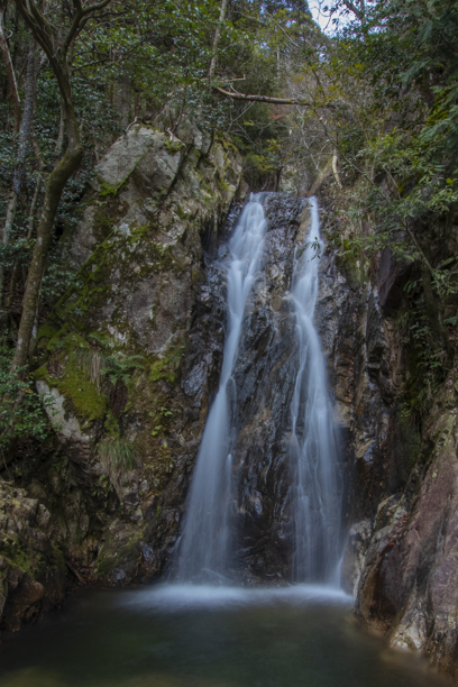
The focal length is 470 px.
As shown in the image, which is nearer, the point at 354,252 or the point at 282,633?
the point at 282,633

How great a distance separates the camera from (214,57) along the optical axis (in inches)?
532

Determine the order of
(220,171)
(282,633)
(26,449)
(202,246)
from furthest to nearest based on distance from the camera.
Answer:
(220,171)
(202,246)
(26,449)
(282,633)

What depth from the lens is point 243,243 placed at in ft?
41.2

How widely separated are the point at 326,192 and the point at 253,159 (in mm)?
3914

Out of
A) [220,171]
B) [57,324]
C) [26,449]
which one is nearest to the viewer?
[26,449]

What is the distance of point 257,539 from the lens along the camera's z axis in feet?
27.0

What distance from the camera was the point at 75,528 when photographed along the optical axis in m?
8.05

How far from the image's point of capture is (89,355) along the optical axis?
29.8 ft

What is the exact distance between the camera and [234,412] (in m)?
9.39

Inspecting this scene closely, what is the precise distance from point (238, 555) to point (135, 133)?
9.41m

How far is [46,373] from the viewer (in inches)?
345

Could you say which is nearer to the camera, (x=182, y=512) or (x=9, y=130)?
(x=182, y=512)

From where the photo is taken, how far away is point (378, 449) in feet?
25.4

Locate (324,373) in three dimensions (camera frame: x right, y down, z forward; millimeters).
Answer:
(1976, 647, 9420)

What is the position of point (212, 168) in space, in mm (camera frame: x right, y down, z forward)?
(-346, -4458, 13016)

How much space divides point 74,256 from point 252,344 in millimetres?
4031

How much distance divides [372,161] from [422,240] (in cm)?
155

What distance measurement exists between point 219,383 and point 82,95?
7.15 metres

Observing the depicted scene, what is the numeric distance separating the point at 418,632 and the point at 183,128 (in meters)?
12.6

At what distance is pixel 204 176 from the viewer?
1241 cm

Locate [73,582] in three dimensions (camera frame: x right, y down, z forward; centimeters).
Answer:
(-252, 393, 760)

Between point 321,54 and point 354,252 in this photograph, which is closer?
point 354,252
